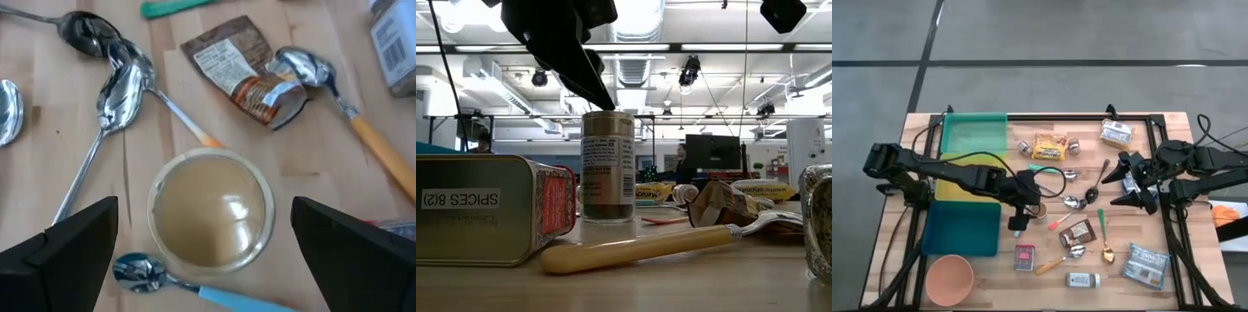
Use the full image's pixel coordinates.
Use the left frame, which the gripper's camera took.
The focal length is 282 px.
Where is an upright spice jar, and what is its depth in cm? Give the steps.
Location: (210, 206)
Endpoints: (182, 154), (239, 268)
Apparent span = √((239 - 182)² + (268 - 154)²) = 127 px
Actual span ≈ 5.6 cm
Distance from the camera = focal length · actual span / apparent span = 282 · 5.6 / 127 = 12.4 cm
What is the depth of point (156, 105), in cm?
26.4
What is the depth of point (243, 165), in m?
0.132
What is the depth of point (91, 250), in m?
0.082
